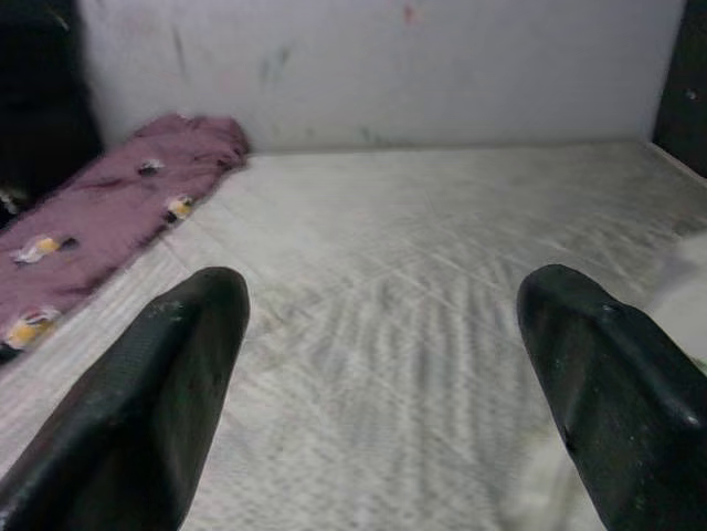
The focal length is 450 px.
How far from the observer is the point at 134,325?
0.07 m

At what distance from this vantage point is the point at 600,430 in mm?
72

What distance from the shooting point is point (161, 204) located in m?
1.14

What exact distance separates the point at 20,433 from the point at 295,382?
0.35 meters

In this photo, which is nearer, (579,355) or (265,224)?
(579,355)

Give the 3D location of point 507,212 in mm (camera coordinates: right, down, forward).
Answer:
(325, -112, 969)

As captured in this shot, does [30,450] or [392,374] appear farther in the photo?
[392,374]

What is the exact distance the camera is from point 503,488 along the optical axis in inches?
17.76

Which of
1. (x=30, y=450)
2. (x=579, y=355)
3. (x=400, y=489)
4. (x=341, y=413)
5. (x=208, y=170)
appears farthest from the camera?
(x=208, y=170)

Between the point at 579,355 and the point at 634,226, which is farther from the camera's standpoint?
the point at 634,226

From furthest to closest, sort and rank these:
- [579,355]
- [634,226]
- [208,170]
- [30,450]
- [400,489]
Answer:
1. [208,170]
2. [634,226]
3. [400,489]
4. [579,355]
5. [30,450]

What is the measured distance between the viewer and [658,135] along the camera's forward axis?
1209 millimetres

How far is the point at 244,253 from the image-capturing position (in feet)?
3.02

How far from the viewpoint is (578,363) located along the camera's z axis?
7.8cm

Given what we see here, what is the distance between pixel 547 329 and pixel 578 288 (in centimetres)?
1.0

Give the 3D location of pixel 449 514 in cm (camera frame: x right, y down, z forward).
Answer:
(9.0, 23.9, 43.4)

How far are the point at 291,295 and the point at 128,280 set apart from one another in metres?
0.34

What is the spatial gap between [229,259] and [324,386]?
41.5 centimetres

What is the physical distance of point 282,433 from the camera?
1.756 feet

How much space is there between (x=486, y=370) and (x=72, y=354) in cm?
61.5

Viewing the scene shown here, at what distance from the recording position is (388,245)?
0.90 meters

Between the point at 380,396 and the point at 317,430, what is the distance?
0.09m

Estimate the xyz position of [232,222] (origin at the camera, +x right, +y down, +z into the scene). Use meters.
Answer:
(-0.286, -0.098, 1.054)
